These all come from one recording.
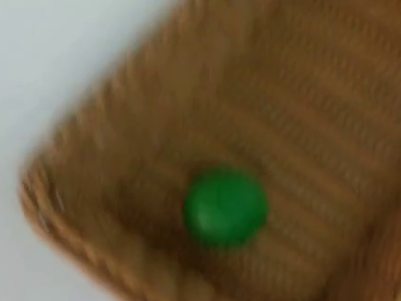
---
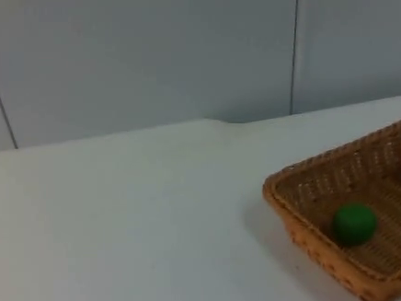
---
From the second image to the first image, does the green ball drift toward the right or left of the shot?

left

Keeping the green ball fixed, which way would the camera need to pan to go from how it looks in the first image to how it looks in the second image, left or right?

left

